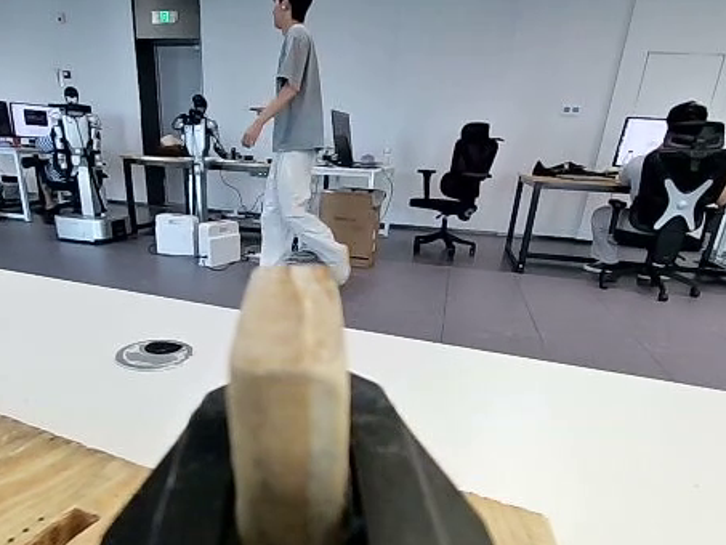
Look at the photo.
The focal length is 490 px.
greater camera distance (the point at (614, 456), the point at (217, 468))	The point at (614, 456).
the crossbar near (287, 374) depth (from camera)	0.054 m.
d(the crossbar near (287, 374), the point at (185, 446))	0.022 m.
the point at (185, 446) camera range	0.063 m.
depth of the point at (625, 526)	0.238 m.
the point at (622, 529) depth estimate	0.236 m.
nearest to cam (the point at (16, 444)|the point at (649, 523))	The point at (16, 444).
the point at (649, 523)–the point at (16, 444) distance	0.296 m.
